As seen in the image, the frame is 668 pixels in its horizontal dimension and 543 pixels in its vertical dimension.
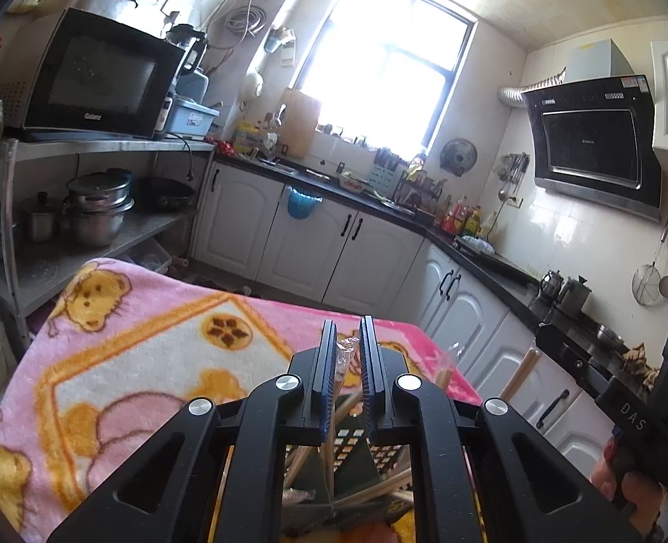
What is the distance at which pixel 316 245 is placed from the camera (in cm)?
152.2

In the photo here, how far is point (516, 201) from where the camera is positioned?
155.1 centimetres

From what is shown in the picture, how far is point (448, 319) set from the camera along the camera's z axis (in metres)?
1.105

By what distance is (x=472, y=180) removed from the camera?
6.260 feet

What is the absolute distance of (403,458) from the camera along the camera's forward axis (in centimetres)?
23.2

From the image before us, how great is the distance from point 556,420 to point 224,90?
2126 millimetres

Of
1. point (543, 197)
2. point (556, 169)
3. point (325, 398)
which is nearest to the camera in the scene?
point (325, 398)

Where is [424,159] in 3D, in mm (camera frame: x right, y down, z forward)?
(660, -821, 1881)

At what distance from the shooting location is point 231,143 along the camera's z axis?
168.9 centimetres

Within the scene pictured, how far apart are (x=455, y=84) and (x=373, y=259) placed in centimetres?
156.6

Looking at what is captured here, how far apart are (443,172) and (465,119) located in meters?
0.489

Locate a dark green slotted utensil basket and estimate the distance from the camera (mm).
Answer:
(352, 451), 230 mm

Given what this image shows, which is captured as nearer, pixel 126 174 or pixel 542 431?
pixel 542 431

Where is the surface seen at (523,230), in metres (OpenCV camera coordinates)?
(1.160, -0.246, 1.433)

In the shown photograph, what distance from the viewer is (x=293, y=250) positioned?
5.021 feet

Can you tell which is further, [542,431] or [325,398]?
[542,431]

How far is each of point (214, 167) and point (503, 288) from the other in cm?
143.3

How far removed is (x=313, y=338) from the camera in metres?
0.521
